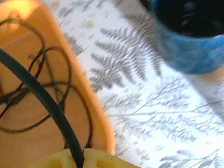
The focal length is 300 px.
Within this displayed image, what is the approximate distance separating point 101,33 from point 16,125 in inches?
6.18

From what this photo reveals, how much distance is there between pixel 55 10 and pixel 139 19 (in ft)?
0.395

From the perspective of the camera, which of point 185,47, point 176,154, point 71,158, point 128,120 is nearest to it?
point 71,158

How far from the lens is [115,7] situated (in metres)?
0.394

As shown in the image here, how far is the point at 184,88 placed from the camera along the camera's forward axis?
0.336m

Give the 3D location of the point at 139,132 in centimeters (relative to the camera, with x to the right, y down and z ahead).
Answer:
(2.8, 5.1, 32.4)

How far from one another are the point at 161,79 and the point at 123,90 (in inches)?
1.78

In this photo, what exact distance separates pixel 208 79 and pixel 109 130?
0.449 ft

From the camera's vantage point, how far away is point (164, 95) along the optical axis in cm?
33.6

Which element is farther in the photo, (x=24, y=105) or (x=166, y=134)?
(x=24, y=105)

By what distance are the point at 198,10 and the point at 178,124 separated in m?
0.130

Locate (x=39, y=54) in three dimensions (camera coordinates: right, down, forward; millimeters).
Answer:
(-92, -38, 369)

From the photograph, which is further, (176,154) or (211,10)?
(211,10)

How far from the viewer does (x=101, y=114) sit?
26.8cm

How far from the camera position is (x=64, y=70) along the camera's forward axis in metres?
0.359

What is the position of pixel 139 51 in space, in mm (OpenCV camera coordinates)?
(33, -40, 362)

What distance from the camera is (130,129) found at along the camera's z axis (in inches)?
12.86

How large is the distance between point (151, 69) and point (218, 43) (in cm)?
9.6

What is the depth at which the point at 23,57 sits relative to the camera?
0.377 meters

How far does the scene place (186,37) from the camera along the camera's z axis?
10.34 inches

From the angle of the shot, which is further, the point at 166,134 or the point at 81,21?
the point at 81,21

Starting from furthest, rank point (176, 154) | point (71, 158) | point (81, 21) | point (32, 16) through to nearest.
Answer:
point (81, 21) > point (32, 16) > point (176, 154) > point (71, 158)

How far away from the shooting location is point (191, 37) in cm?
26.2
